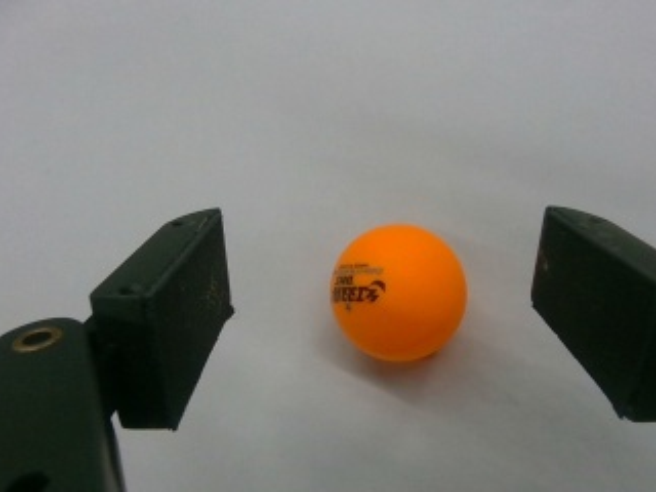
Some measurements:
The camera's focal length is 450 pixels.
Q1. Would you say the ball at (398, 294) is wider than 1 inch? Yes or no?
A1. Yes.

Q2. How far into the scene is the ball at (398, 294), counting from the camera (inches)?
A2. 4.5 inches.

